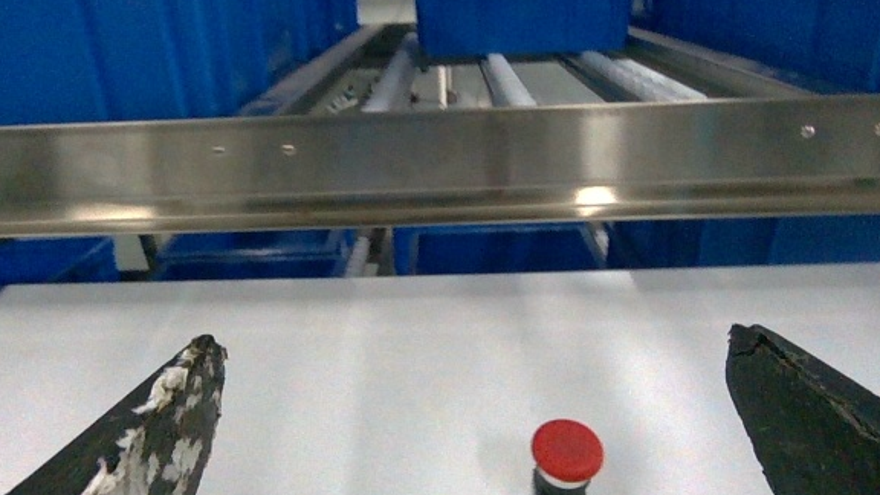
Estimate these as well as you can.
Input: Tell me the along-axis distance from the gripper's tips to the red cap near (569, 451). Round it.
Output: 0.14 m from the fingertips.
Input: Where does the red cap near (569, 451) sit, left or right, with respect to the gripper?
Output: I'm going with right.
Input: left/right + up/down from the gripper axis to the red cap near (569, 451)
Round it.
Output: Move 0.06 m right and 0.21 m down.
